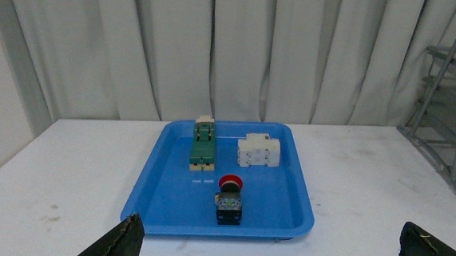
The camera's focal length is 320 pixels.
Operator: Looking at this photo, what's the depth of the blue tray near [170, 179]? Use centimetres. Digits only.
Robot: 55.3
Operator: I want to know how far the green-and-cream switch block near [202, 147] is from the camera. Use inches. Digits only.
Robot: 23.4
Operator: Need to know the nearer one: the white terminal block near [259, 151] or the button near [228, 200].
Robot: button
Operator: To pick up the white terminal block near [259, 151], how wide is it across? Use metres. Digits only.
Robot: 0.076
